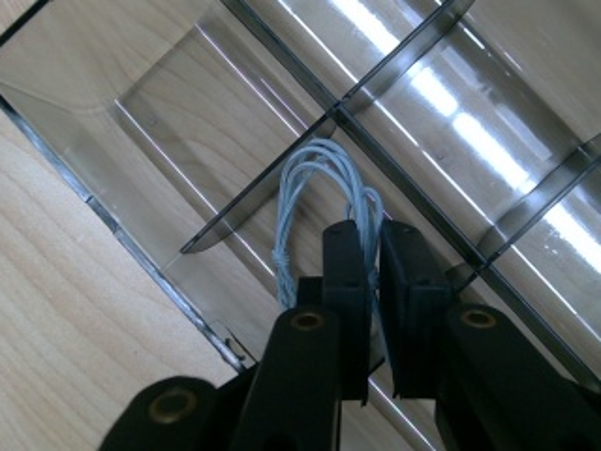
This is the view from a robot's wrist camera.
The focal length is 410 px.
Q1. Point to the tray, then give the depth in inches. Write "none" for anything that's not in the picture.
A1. x=77, y=104, 5.8 in

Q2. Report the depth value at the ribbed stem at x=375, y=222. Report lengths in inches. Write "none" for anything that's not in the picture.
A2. none

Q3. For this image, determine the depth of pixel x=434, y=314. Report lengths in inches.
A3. Approximately 2.8 in

